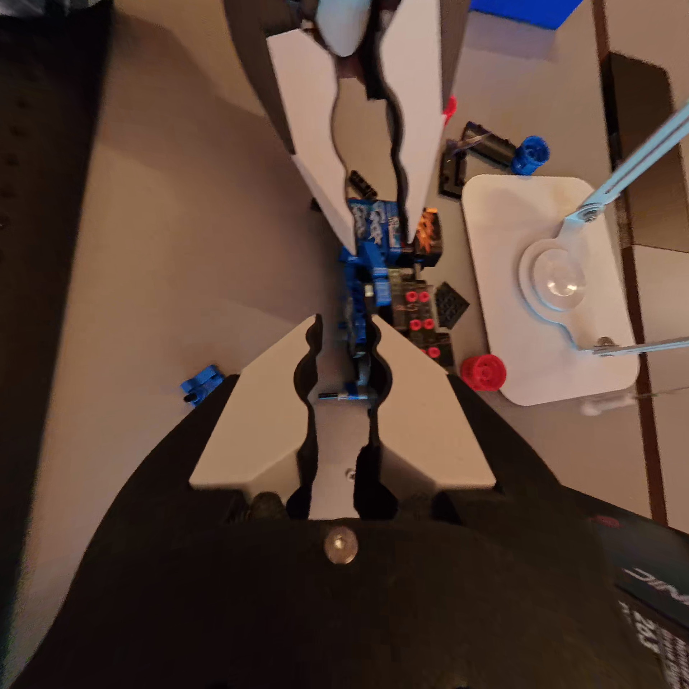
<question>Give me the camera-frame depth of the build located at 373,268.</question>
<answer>16.1 cm.</answer>
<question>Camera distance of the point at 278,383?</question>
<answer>8.9 cm.</answer>
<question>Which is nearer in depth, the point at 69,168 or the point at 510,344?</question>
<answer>The point at 69,168.</answer>
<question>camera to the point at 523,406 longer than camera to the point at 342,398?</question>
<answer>Yes.</answer>
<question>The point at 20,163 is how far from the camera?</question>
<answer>18.8 cm.</answer>
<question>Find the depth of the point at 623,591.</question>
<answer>13.9 cm.</answer>
